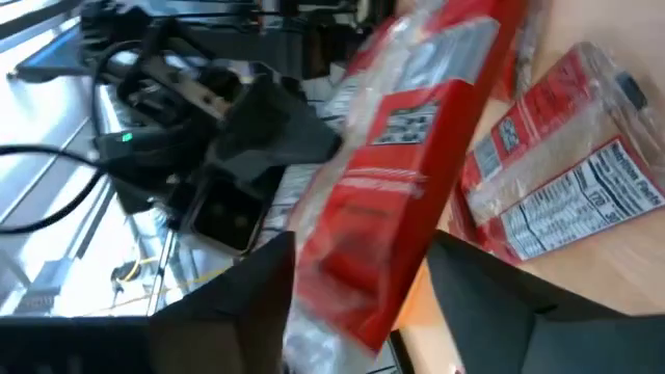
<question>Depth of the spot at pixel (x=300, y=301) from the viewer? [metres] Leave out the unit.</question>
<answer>0.121</answer>
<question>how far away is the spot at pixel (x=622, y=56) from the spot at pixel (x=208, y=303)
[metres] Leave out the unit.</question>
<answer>0.230</answer>
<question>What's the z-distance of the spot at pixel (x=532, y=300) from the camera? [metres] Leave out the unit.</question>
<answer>0.061</answer>
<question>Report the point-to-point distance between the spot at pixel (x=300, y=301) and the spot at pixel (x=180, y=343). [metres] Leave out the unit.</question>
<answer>0.081</answer>
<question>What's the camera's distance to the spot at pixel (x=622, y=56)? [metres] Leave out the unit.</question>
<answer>0.177</answer>
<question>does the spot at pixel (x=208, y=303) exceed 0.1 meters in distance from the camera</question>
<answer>No</answer>
